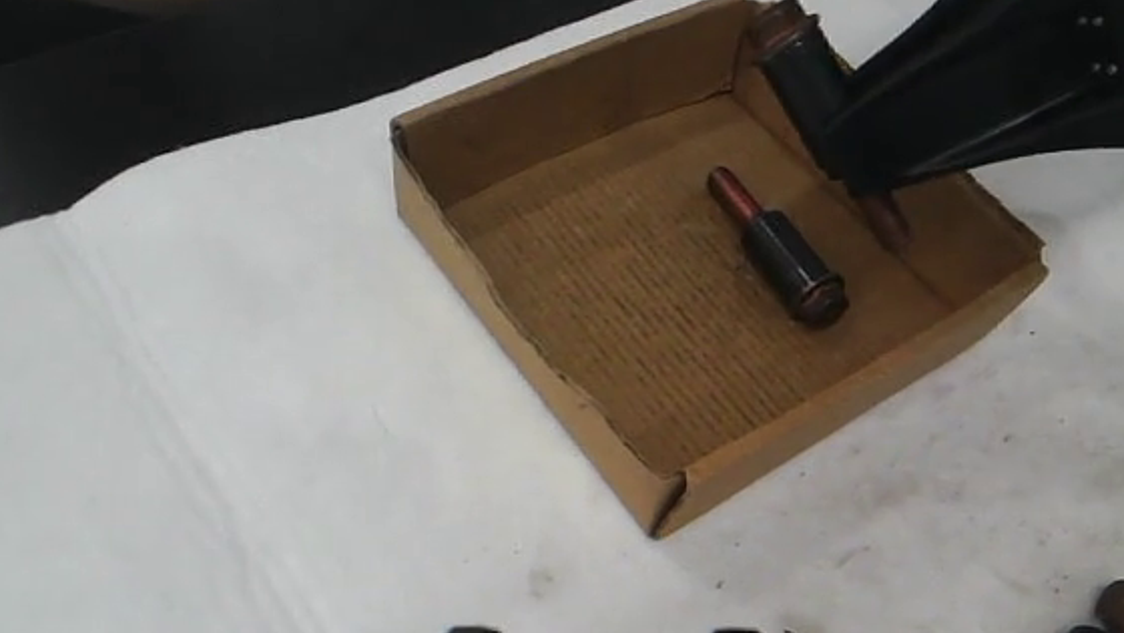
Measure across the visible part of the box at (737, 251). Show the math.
True span: about 15.5 cm
Endpoints: (580, 49), (862, 412)
Span in pixels = sqrt((862 - 580)^2 + (412 - 49)^2) = 460 px
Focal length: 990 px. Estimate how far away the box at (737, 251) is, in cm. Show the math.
Depth = focal length * true span / span in pixels = 990 * 15.5 / 460 = 33.4 cm
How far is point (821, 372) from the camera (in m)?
0.33
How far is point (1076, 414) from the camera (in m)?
0.34
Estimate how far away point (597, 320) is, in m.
0.33
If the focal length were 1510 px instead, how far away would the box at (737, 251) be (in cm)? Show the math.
Depth = focal length * true span / span in pixels = 1510 * 15.5 / 460 = 50.9 cm
